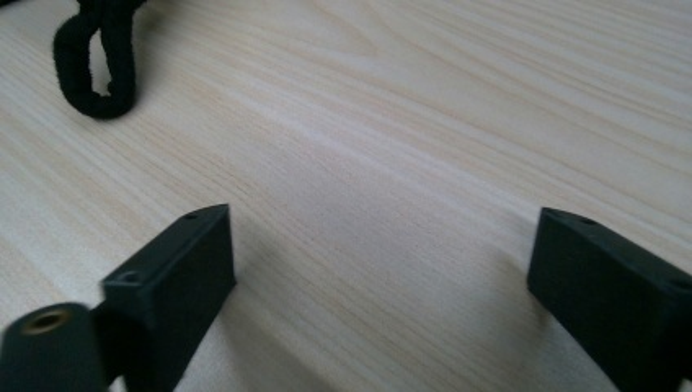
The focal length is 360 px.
Q: Depth ordering question: the point at x=180, y=286 in front of the point at x=617, y=123 relative to the camera?
[A] Yes
[B] No
A: A
Q: Could you figure out which of the point at x=328, y=247 and the point at x=142, y=57 is farther away?
[A] the point at x=142, y=57
[B] the point at x=328, y=247
A: A
Q: what is distance of the point at x=376, y=299 to the camera
[A] 0.021 m
[B] 0.045 m
[C] 0.096 m
[D] 0.206 m
A: C
Q: Calculate the distance from the point at x=328, y=247 to the point at x=257, y=193.
[A] 0.008 m
[B] 0.004 m
[C] 0.015 m
[D] 0.029 m
A: D
